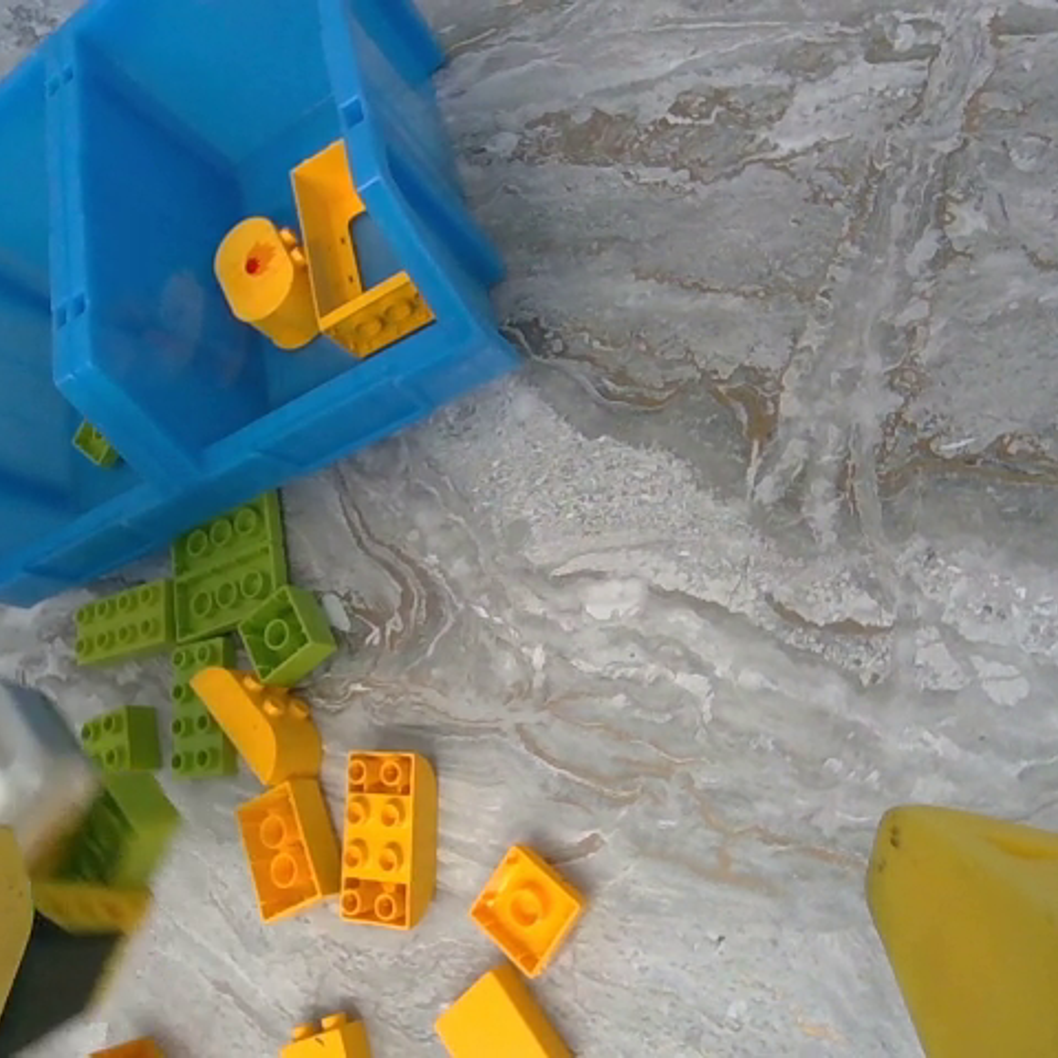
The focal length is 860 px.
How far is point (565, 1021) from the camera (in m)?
0.297
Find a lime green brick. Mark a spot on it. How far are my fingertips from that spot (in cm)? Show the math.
Where the fingertips would meet: pixel (449, 855), depth ≈ 9.3 cm
Lime green brick: pixel (120, 847), depth ≈ 31.3 cm
Ahead = object depth - fingertip depth = 31.3 - 9.3 = 22.0 cm
Right of the fingertips ≈ -11.8 cm
Down from the fingertips ≈ 8.1 cm
Total distance = √(ahead² + right² + down²) = √(22.0² + (-11.8)² + 8.1²) = 26.2 cm
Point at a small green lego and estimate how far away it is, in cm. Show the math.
Pixel: (287, 633)
Opposite edges: (252, 659), (322, 613)
Apparent size = √((322 - 252)² + (659 - 613)²) = 84 px
Real size ≈ 3.7 cm
Depth = focal length · real size / apparent size = 860 · 3.7 / 84 = 37.9 cm
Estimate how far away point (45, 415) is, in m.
0.508
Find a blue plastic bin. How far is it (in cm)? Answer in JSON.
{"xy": [144, 93], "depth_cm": 43.9}
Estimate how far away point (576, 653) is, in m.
0.327
